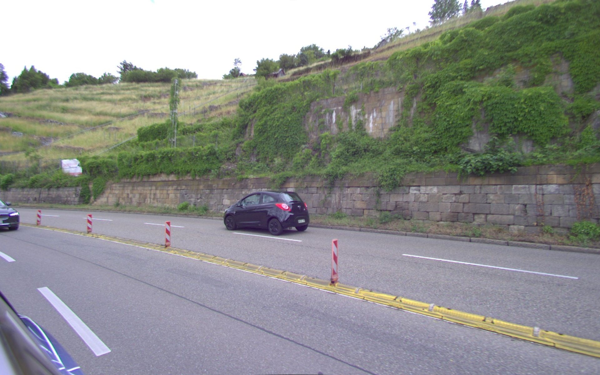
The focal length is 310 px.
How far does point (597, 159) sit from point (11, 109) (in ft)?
270

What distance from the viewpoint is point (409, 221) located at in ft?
35.3

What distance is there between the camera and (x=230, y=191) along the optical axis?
16.9 metres

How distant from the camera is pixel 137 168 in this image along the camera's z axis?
73.7ft

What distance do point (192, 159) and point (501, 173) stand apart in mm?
16436

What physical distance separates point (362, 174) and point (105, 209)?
20.2 metres

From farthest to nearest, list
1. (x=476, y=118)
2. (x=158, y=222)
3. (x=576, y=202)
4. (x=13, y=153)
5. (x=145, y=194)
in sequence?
(x=13, y=153) → (x=145, y=194) → (x=158, y=222) → (x=476, y=118) → (x=576, y=202)

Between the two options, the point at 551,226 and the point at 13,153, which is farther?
the point at 13,153

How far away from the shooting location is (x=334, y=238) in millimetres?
9911

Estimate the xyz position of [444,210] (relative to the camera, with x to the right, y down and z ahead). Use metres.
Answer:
(4.86, 0.75, 10.13)

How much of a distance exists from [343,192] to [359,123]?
351 centimetres

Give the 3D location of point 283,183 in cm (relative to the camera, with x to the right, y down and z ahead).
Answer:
(-57, -12, 1468)

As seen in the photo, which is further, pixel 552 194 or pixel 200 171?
pixel 200 171

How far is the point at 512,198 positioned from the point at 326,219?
544 centimetres

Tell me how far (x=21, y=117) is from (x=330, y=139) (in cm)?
6964

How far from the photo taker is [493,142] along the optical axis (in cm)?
993

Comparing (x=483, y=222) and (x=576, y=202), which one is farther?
(x=483, y=222)

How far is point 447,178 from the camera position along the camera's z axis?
10245 mm

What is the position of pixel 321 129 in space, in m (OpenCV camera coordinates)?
(1.30, -2.72, 15.42)

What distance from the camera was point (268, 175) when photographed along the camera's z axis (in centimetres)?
1634

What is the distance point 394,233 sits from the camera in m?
10.4

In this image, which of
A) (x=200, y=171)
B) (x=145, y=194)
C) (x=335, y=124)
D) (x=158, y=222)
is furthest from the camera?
(x=145, y=194)

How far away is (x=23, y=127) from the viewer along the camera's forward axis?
171 ft
